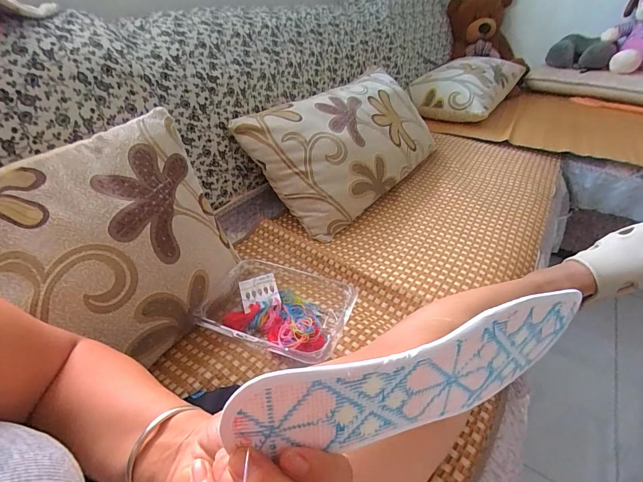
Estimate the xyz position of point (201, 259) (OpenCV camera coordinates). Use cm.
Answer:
(-19.2, 3.0, 54.4)

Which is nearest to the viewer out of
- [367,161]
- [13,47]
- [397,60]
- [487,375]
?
[487,375]

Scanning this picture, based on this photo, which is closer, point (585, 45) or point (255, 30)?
point (255, 30)

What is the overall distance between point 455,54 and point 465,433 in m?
1.975

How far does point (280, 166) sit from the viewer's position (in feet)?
2.464

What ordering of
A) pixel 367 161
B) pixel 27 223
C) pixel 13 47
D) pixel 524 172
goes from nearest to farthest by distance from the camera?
pixel 27 223, pixel 13 47, pixel 367 161, pixel 524 172

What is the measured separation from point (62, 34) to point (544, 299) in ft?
2.567

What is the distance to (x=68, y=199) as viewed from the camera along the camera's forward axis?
442 mm

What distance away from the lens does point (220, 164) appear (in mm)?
764

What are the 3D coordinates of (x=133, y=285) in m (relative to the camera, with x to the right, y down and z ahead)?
(-0.249, 0.058, 0.448)

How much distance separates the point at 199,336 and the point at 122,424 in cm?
30.9

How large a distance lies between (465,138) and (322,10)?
0.679 m

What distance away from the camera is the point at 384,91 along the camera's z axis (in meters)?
1.016

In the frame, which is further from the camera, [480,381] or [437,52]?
[437,52]

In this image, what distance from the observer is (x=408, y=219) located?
2.755 ft

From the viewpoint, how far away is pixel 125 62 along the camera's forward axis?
613 mm

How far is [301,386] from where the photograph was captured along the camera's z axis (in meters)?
0.168

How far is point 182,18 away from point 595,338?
1.691m

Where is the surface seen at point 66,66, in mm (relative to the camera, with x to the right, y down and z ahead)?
(-419, -287, 558)

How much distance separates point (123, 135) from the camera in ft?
1.693

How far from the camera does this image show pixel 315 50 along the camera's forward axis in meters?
1.040

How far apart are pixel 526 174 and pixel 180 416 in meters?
1.105

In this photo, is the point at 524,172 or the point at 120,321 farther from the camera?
the point at 524,172
